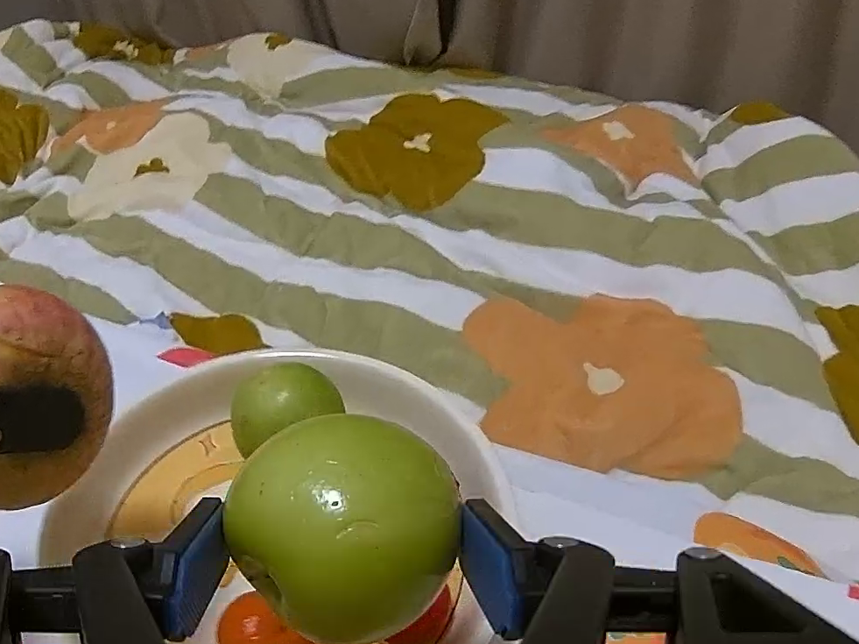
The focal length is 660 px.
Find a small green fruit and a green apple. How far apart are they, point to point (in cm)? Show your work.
Small green fruit: at (287, 401), depth ≈ 28.3 cm
Green apple: at (342, 528), depth ≈ 11.6 cm
Difference in the image plane ≈ 2.5 cm
Depth difference = 28.3 - 11.6 = 16.7 cm
Distance = √(difference in the image plane² + depth difference²) = √(2.5² + 16.7²) = 16.9 cm
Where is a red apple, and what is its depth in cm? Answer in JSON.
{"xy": [17, 339], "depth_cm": 17.2}
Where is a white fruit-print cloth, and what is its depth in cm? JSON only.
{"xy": [767, 546], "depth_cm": 27.1}
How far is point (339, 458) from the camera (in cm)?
12.4
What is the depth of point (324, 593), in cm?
11.5
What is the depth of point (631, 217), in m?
0.686
